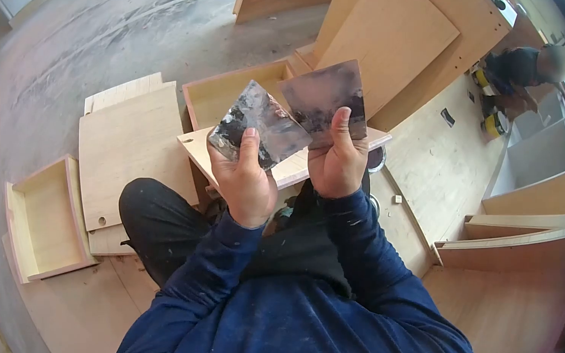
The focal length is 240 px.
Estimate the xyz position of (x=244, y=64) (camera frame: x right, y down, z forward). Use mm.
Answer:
(-164, -516, 982)

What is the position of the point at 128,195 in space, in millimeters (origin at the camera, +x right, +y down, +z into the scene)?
(-333, 44, 428)

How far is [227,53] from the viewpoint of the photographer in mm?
980

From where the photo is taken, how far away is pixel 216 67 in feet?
3.078

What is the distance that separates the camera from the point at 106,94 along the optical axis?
0.704 m

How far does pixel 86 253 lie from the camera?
1.860 ft

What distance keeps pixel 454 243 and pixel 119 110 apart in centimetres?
141.7

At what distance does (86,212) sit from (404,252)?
132.4cm

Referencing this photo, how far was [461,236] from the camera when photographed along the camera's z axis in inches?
37.45

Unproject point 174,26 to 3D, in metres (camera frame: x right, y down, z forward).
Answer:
(-0.529, -0.770, 0.924)

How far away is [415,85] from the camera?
635 millimetres

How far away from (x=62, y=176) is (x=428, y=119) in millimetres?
1700

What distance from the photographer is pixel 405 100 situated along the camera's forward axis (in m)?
0.695

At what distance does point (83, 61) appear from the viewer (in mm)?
777

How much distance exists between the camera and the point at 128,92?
72.5cm
